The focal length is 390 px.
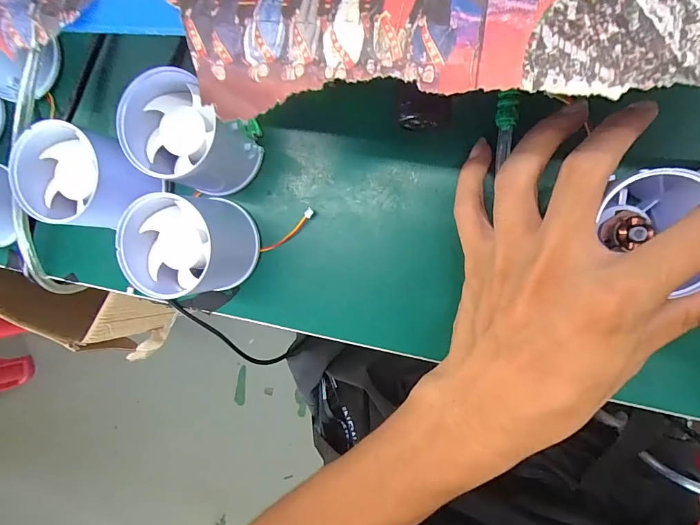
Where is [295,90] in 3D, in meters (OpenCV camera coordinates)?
(-0.017, -0.055, 0.124)

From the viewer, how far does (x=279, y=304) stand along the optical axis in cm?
24.1

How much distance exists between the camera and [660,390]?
204mm

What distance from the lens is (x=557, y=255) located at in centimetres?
15.4

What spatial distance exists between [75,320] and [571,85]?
77.8cm

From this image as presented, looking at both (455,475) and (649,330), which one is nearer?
(649,330)

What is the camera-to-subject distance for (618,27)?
108 millimetres

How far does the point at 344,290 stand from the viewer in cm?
23.0

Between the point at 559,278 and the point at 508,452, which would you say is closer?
the point at 559,278

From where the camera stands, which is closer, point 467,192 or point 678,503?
point 467,192

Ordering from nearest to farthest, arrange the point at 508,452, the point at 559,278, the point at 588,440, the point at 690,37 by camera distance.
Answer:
the point at 690,37
the point at 559,278
the point at 508,452
the point at 588,440

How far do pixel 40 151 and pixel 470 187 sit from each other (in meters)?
0.231

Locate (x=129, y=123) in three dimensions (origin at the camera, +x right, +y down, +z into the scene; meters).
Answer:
(-0.109, -0.068, 0.192)

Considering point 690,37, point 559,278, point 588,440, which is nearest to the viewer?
point 690,37

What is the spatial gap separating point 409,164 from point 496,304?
3.58 inches

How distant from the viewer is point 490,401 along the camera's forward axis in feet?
0.578

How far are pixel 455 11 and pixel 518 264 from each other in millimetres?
101

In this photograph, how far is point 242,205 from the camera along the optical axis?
23.3 centimetres

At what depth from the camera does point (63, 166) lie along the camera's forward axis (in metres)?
0.216

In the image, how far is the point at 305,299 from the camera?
0.237 meters

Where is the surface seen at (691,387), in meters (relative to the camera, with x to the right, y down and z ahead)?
(0.178, 0.065, 0.202)

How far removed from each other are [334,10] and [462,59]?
4.3 centimetres

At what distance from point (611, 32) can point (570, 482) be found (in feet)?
1.091
